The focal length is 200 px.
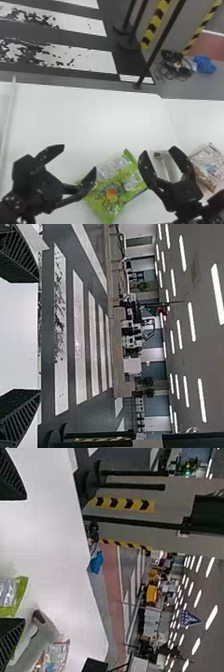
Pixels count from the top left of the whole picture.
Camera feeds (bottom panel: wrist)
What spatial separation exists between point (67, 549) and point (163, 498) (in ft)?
7.11

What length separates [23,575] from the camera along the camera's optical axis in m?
0.46

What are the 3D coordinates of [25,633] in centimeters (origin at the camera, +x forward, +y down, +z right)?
(50.8, 18.8, -21.9)

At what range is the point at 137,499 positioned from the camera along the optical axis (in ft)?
8.37

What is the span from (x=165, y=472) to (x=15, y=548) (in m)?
2.52

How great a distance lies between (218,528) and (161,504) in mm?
1045

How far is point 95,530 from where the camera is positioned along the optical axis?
2754 mm

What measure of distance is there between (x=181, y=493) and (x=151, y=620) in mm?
8159

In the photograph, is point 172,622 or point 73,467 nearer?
point 73,467

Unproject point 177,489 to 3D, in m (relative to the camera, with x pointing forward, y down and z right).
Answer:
(2.627, -0.907, 0.829)

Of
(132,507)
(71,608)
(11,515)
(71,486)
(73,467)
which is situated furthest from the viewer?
(132,507)

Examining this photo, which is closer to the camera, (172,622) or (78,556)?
(78,556)

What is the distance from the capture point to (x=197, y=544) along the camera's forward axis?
99.84 inches

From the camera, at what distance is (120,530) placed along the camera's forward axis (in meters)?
2.75

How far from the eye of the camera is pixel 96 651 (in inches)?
53.64

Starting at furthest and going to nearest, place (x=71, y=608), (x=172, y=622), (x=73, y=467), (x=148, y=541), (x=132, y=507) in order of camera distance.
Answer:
(x=172, y=622), (x=148, y=541), (x=132, y=507), (x=73, y=467), (x=71, y=608)

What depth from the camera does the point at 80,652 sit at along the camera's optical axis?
1.02 meters

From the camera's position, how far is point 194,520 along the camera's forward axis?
1597 mm

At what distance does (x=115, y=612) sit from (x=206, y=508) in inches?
163.24

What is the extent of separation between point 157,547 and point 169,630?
9179 millimetres

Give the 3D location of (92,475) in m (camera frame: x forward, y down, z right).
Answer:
(2.451, -1.021, -0.236)

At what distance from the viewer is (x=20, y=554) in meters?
0.44

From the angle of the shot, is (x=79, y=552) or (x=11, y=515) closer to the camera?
(x=11, y=515)
